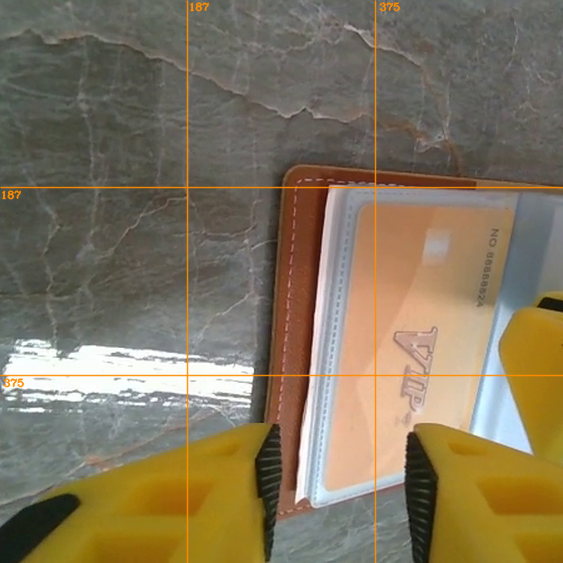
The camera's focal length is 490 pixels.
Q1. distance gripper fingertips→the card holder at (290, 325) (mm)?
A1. 41 millimeters

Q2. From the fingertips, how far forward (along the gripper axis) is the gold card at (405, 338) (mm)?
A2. 49 millimeters

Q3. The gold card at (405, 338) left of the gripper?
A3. no

